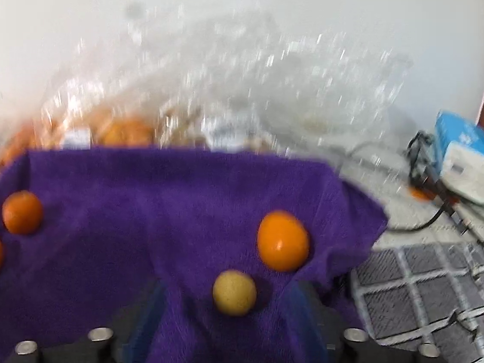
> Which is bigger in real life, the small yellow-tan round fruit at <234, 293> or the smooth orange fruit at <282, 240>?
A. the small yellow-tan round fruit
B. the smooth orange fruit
B
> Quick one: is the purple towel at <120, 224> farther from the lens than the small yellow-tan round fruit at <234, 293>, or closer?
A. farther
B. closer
A
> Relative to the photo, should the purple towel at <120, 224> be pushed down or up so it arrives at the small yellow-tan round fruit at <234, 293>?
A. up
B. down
B
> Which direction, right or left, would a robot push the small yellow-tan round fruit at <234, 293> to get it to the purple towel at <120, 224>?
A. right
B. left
B
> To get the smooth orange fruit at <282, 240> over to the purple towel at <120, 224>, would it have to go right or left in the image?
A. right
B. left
B
